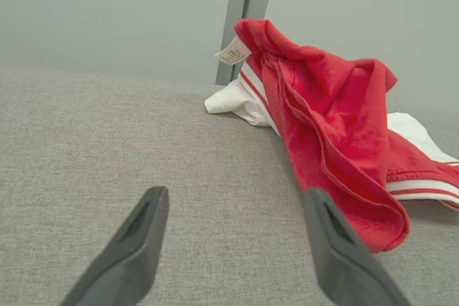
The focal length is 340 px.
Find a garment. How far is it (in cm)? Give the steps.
Location: (365, 155)
Edges: (295, 174), (384, 96)
Size in the image = √((384 − 295)² + (174 − 96)²) = 118 px
Actual size ≈ 8.7 cm
Distance from the camera = focal length × actual size ÷ size in the image = 340 × 8.7 ÷ 118 = 25.1 cm
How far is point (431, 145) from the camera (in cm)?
37.6
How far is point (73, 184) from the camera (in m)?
0.231
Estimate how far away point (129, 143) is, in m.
0.280
